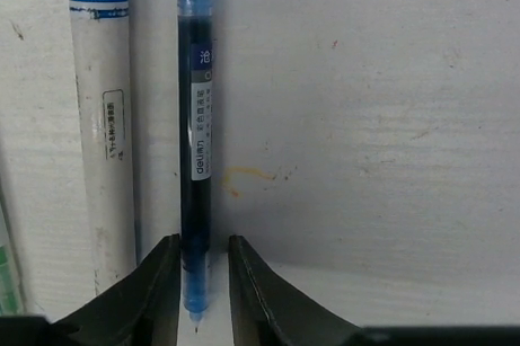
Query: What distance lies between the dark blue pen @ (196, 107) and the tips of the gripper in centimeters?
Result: 4.2
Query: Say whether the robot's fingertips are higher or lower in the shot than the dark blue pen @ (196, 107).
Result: lower
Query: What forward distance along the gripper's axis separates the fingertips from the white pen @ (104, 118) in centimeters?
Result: 0.9
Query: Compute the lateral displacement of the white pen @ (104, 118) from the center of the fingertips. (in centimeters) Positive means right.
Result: -2.8
